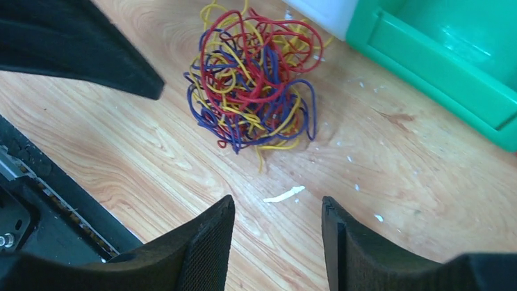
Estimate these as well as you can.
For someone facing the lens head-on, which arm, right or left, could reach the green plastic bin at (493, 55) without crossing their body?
left

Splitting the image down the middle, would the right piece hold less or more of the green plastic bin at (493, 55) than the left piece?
more

